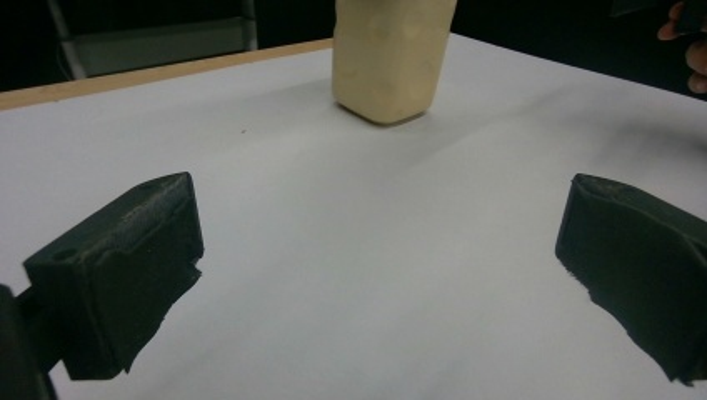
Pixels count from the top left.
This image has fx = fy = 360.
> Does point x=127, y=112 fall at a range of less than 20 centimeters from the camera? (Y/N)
N
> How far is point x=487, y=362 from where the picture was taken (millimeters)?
160 millimeters
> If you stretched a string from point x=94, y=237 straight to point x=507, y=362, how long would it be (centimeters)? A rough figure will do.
17 centimeters
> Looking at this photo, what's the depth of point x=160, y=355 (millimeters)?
148 millimeters
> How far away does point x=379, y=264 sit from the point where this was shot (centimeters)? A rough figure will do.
20 centimeters
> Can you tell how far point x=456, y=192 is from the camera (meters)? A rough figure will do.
0.26 meters
